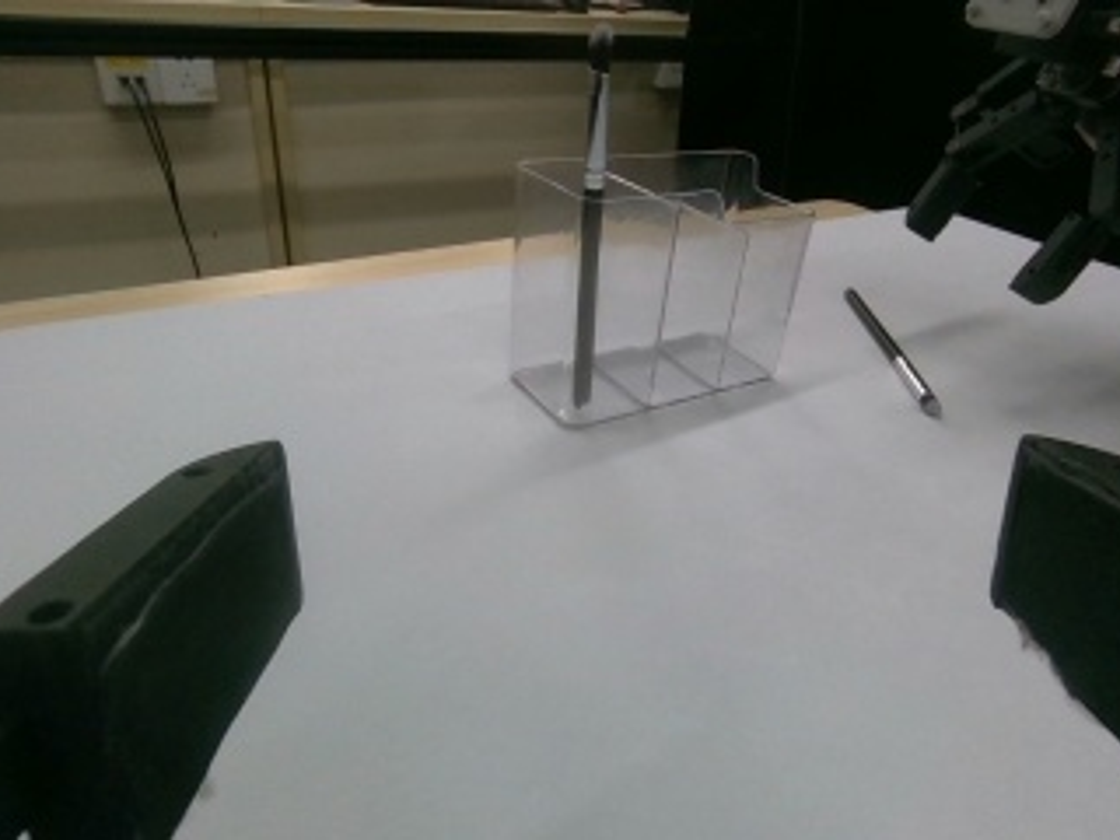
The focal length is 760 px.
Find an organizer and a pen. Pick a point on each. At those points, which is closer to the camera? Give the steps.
Organizer: pixel (701, 236), depth ≈ 31.1 cm
Pen: pixel (894, 351), depth ≈ 41.6 cm
Comparison: 31.1 < 41.6
Closer to the camera: organizer
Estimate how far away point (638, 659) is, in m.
0.225
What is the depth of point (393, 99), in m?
1.491
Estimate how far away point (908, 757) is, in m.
0.204
